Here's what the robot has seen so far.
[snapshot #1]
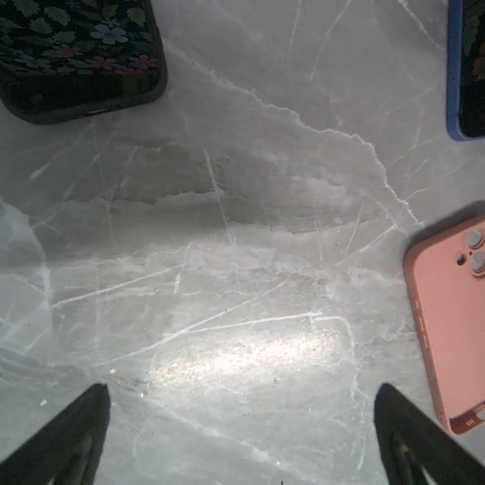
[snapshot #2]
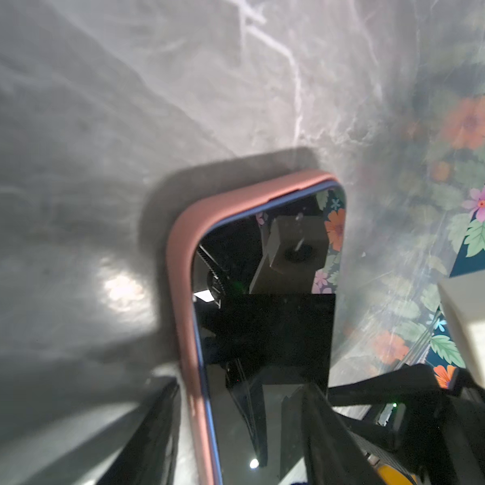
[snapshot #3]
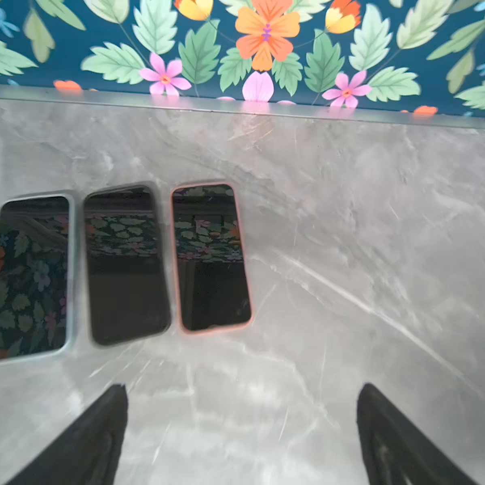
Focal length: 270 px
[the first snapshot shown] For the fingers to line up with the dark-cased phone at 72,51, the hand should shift 0.07 m left.
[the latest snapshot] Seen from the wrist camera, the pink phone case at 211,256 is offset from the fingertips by 0.03 m left.
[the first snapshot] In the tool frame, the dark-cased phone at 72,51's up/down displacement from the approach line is 0.11 m up.
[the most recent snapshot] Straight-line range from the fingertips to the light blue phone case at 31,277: 0.26 m.
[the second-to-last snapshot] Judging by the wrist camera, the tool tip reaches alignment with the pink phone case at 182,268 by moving up.
